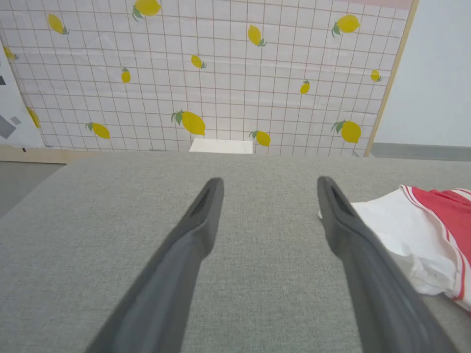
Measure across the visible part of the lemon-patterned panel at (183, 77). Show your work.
Actual size ≈ 125.1 cm
Opposite edges: (15, 77), (393, 77)
Size in pixels = 393 − 15 = 378 px
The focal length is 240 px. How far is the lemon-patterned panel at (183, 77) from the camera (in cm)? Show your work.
Distance from the camera = focal length × actual size ÷ size in pixels = 240 × 125.1 ÷ 378 = 79.4 cm
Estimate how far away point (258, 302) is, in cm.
18.1
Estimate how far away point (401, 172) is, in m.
0.369
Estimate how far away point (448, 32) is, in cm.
88.9
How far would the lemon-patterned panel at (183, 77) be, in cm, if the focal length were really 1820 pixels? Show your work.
Distance from the camera = focal length × actual size ÷ size in pixels = 1820 × 125.1 ÷ 378 = 602.3 cm
